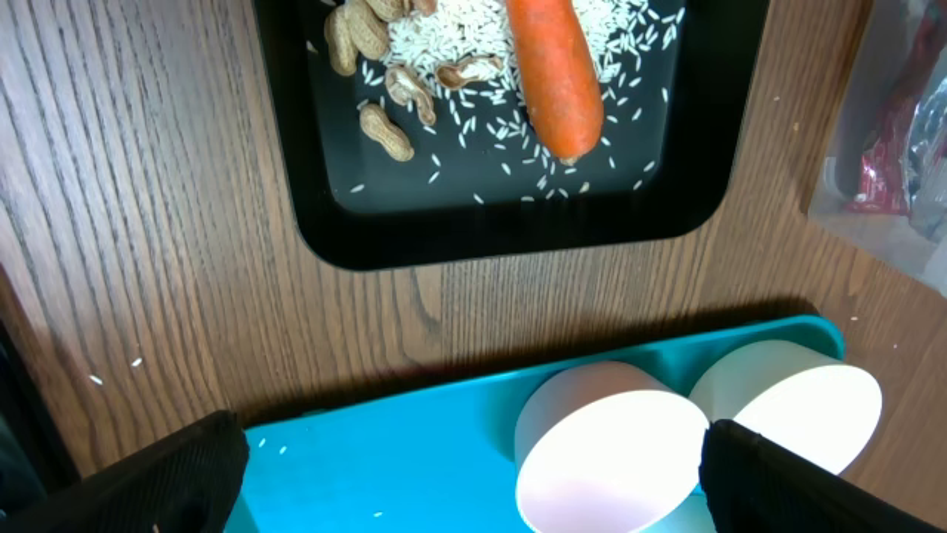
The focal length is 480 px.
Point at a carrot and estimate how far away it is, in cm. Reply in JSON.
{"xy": [557, 67], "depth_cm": 18.6}
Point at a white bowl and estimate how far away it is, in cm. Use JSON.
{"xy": [804, 399], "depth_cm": 28.1}
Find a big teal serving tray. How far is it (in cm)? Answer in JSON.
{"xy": [392, 464], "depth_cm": 30.1}
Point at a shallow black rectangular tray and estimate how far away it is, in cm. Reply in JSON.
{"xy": [416, 222], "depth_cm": 22.9}
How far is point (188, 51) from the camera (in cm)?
18.6
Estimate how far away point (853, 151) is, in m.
0.251
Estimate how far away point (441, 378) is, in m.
0.283
